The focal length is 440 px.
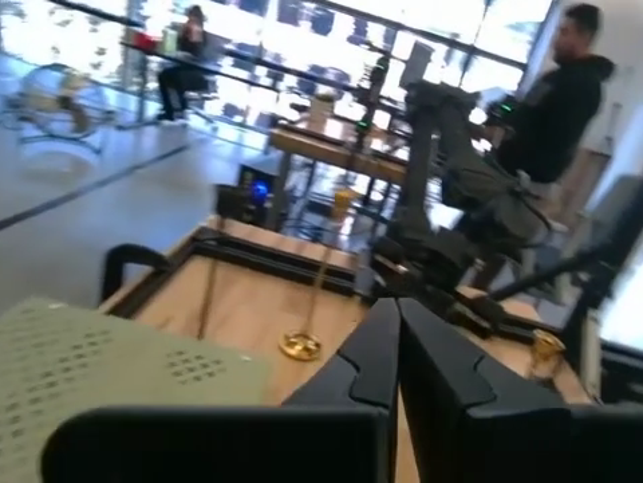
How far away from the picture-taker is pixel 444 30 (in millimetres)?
3756

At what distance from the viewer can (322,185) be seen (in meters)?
3.472

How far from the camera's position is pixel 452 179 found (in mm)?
597

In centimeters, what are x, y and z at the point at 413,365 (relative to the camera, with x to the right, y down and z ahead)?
(1.8, 2.4, 8.3)

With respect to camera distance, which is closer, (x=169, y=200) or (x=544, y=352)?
(x=544, y=352)

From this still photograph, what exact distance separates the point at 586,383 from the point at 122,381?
2.473ft

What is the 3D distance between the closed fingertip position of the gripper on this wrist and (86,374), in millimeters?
327

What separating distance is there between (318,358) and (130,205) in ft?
8.609

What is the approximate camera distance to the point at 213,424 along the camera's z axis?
0.116ft

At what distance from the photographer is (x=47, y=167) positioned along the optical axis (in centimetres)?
317.0

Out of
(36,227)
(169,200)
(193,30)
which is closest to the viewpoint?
(36,227)

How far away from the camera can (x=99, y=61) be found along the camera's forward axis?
14.077 ft

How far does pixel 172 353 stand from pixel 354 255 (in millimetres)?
639

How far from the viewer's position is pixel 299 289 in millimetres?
826

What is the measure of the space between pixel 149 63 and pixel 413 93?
420.6 centimetres

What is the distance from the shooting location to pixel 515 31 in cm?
360.7

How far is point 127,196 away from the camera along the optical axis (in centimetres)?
305.0

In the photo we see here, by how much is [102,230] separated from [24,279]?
0.601 meters

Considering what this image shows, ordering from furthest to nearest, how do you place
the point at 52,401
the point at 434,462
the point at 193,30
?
the point at 193,30 → the point at 52,401 → the point at 434,462

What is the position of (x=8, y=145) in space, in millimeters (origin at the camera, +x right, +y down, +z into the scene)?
(-2269, -697, 3351)

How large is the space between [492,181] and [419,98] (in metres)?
0.217

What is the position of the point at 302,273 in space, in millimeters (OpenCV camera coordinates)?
(-36, 62, 853)

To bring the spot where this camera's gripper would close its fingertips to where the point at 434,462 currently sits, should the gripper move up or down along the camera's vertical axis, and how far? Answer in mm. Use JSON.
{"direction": "down", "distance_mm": 17}

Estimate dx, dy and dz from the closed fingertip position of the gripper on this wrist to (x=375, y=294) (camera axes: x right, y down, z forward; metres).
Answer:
(0.086, 0.082, 0.722)

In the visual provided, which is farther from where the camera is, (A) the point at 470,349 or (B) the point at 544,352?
(B) the point at 544,352

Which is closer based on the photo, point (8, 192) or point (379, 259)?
point (379, 259)

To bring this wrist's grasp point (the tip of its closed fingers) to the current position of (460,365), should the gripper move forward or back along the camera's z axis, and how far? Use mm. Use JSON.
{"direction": "back", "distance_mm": 40}
